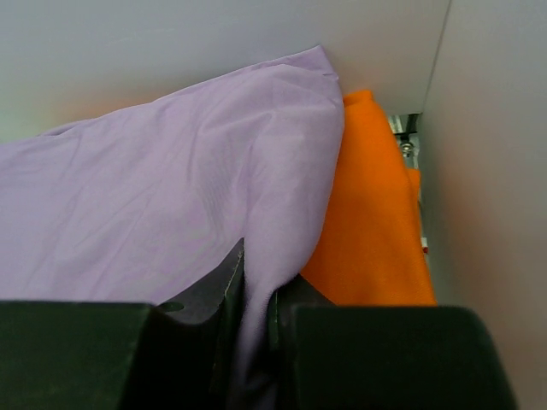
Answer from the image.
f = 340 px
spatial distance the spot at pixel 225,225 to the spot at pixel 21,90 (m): 0.241
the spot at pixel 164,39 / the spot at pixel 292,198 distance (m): 0.188
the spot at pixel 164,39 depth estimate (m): 0.246
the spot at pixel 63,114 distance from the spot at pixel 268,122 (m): 0.224
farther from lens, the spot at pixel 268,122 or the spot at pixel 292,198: spot at pixel 268,122
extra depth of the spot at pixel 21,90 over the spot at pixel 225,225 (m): 0.085
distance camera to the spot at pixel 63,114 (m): 0.320
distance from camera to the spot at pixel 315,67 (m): 0.249
